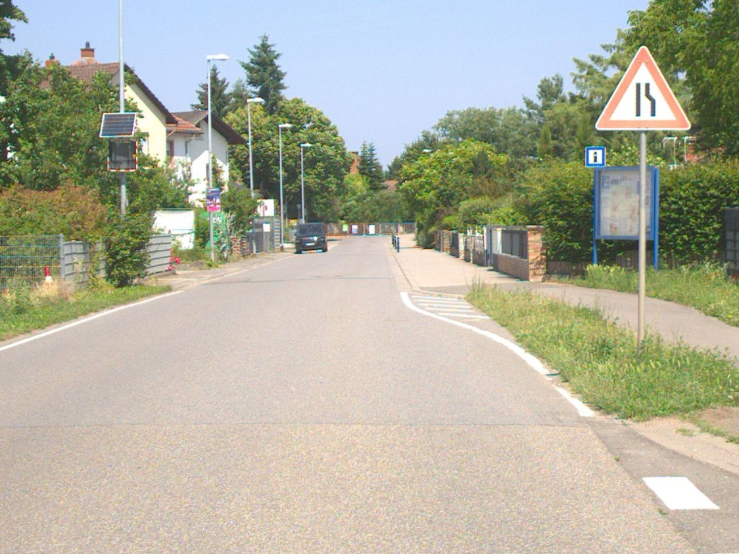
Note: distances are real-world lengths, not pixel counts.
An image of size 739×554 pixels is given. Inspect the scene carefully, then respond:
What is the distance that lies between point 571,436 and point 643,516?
4.08 meters

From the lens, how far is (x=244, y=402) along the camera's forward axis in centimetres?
1817

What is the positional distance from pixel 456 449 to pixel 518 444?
45 cm

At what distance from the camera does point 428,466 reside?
13.7 meters

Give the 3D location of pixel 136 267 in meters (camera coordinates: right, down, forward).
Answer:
(-5.33, -0.20, 51.58)

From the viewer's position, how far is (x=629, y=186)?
4703 centimetres

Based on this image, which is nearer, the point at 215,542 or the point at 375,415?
the point at 215,542

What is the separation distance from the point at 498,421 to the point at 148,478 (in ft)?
13.6

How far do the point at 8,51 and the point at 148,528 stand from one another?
4581 cm

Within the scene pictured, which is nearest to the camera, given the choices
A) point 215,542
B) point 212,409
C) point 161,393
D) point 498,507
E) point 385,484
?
point 215,542

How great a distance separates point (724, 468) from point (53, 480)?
158 inches

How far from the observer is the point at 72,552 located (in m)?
10.3

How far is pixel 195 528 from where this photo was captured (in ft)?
36.1

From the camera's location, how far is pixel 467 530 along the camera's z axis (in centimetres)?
1100

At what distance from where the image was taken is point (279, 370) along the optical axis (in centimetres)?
2196

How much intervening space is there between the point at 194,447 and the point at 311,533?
4.00 m

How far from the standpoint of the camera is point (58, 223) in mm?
45873

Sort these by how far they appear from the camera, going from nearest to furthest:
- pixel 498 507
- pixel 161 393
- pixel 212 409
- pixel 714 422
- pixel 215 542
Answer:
pixel 215 542
pixel 498 507
pixel 714 422
pixel 212 409
pixel 161 393

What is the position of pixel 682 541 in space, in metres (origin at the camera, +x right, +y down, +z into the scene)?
(1.47, 1.23, 10.60)

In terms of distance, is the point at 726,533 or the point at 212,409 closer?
the point at 726,533

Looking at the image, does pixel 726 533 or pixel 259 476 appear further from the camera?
pixel 259 476

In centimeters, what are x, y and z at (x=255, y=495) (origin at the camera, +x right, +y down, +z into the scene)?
(-62, 117, 1223)

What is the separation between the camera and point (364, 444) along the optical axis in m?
14.9
